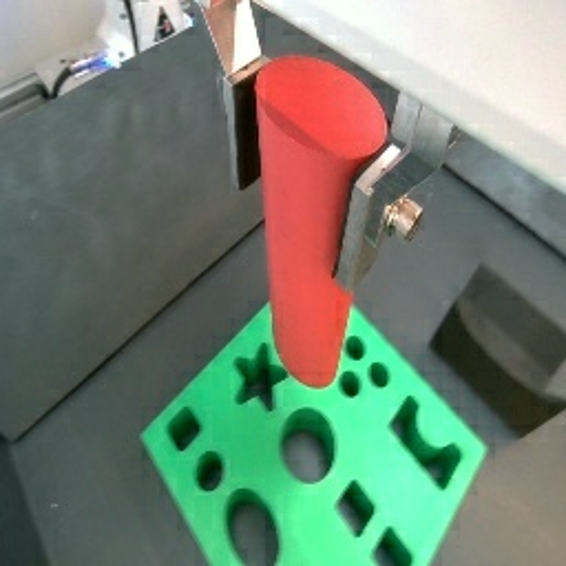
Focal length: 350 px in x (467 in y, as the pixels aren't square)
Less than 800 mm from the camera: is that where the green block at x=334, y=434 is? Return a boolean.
true
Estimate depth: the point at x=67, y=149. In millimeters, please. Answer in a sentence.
The distance between the lens and the point at x=67, y=149 is 365 mm.
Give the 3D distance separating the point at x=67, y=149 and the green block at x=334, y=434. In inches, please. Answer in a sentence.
The distance of the point at x=67, y=149 from the green block at x=334, y=434 is about 13.9 in.
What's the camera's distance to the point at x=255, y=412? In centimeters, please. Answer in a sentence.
In this image, the depth of the point at x=255, y=412 is roughly 33.3 cm.
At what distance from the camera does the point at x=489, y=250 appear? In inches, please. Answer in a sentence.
Looking through the camera, the point at x=489, y=250 is about 19.2 in away.
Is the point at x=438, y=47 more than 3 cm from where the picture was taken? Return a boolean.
true
